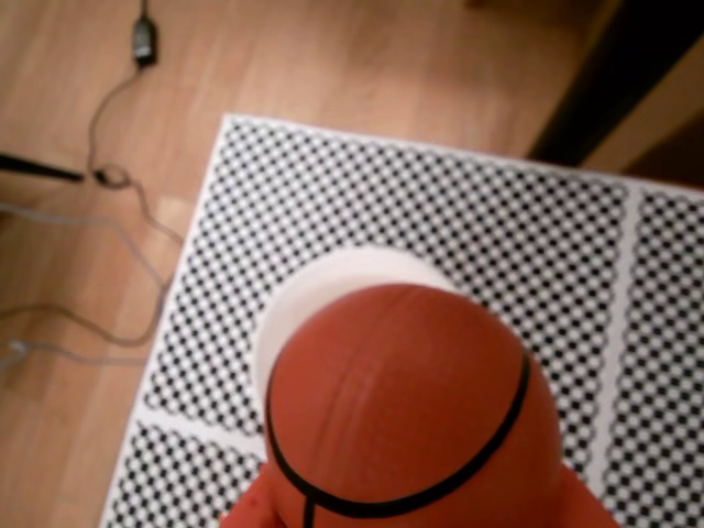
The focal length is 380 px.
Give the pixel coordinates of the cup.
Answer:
(331,292)

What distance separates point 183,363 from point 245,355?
4.3 cm

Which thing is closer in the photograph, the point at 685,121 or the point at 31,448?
the point at 685,121

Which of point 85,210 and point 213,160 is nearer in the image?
point 213,160

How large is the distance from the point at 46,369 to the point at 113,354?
0.568 ft

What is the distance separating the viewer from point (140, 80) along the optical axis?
3.177 ft

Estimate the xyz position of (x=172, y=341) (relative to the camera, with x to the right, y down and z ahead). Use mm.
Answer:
(-121, 49, 261)

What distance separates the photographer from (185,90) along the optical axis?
945mm

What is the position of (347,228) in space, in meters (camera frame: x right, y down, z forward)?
(-0.002, -0.028, 0.262)

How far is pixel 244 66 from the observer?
0.93 meters

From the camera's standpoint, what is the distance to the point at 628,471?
21.9 centimetres

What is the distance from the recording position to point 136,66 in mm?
977

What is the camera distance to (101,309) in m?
0.88

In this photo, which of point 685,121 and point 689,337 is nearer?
point 689,337

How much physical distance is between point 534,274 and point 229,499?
0.782 ft

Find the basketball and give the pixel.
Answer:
[413,408]

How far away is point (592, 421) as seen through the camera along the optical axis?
226mm

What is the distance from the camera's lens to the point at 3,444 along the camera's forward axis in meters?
0.86

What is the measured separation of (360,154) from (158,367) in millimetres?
201
